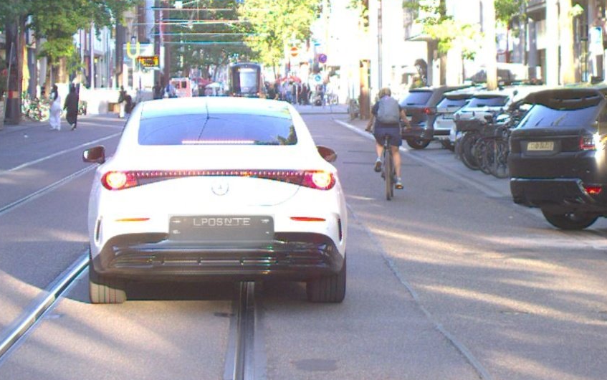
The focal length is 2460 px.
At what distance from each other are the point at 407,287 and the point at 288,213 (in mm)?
3070

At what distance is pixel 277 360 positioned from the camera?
1395 centimetres

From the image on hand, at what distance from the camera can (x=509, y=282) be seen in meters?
20.0

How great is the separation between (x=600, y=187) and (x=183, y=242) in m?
11.3

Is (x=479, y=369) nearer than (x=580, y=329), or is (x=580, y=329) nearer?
(x=479, y=369)

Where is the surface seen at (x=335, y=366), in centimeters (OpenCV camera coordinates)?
(18, 96, 1354)

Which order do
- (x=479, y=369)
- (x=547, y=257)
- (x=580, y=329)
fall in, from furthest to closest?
(x=547, y=257) > (x=580, y=329) > (x=479, y=369)

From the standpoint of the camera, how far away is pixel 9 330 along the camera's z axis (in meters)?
15.7

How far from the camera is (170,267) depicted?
16285mm

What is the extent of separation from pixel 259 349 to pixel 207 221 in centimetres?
149

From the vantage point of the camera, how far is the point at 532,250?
960 inches

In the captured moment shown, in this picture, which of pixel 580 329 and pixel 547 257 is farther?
pixel 547 257

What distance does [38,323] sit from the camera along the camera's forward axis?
16.3 meters

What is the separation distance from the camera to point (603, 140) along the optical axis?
26772 millimetres

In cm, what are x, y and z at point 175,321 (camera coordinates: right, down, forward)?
(-85, 87, 1632)

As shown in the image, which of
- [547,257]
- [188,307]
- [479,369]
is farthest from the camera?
[547,257]

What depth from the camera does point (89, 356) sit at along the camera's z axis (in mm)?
14132

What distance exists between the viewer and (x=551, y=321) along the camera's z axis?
54.4 feet

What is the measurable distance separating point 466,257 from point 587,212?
4.57 m

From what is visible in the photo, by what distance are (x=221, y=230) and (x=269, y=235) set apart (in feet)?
1.13

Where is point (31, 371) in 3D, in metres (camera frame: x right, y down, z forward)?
(-1.49, 0.99, 13.46)

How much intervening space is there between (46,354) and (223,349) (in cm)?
109
